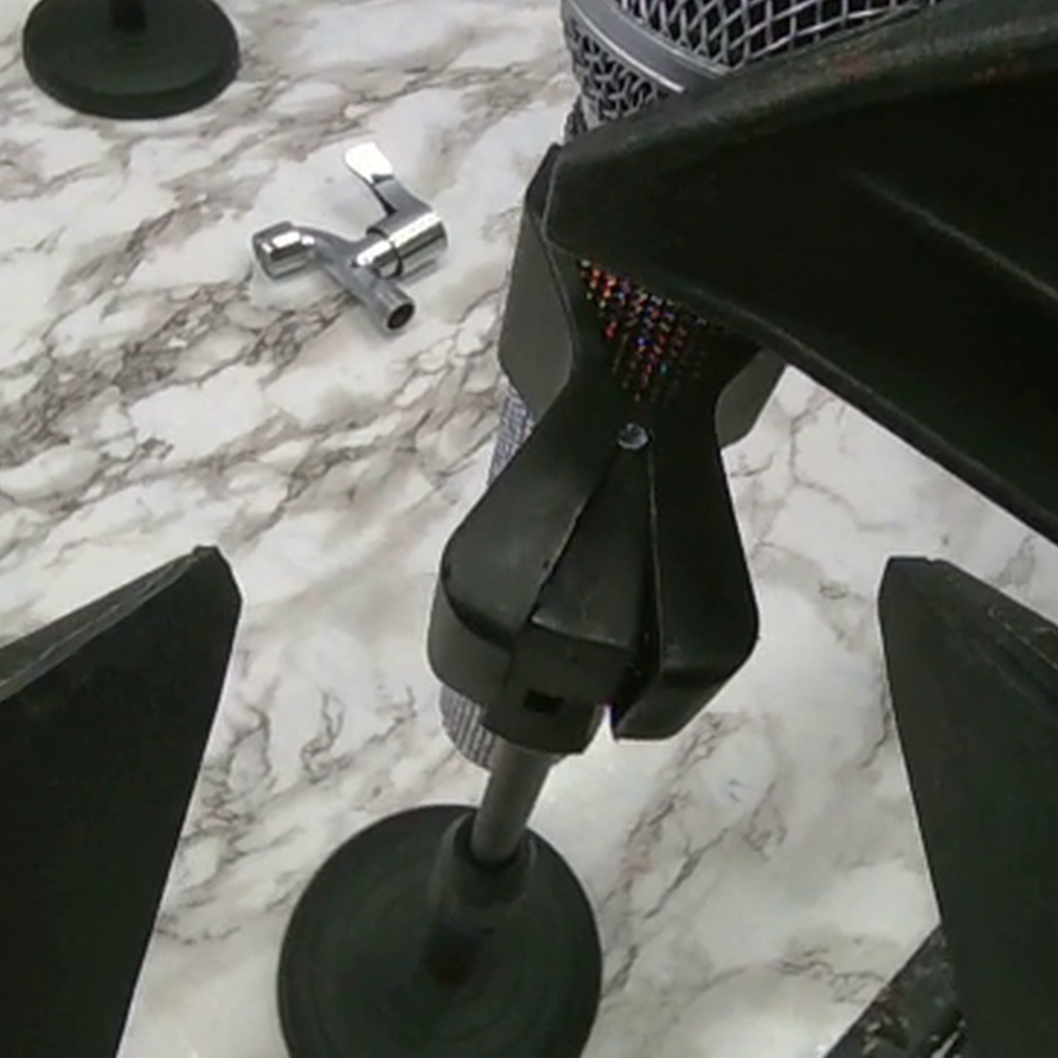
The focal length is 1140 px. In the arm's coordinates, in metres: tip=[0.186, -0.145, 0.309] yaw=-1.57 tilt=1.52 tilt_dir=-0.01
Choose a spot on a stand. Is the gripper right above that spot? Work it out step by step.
Stand: pixel (440, 983)
Where the gripper would land: (563, 590)
Gap right in the picture ≈ 0.001 m
Gap up in the picture ≈ 0.010 m, after correcting for the viewing angle (in raw pixels, the point is below the landing spot)
Picture right, in the arm's axes = (cos(yaw), sin(yaw)) = (cos(-1.57), sin(-1.57)) = (0.001, -1.000)
Picture up, in the arm's axes = (-sin(yaw), cos(yaw)) = (1.000, 0.001)
Move = gap right · picture right + gap up · picture up = 0.001 · (0.001, -1.000) + 0.010 · (1.000, 0.001) = (0.010, -0.001) m
Target = tip + move = (0.186, -0.145) + (0.010, -0.001) = (0.196, -0.146) m
Length of the move = √(0.010² + (-0.001)²) = 0.010 m
Lined up (within 0.02 m)? 0.010 < 0.02, so yes
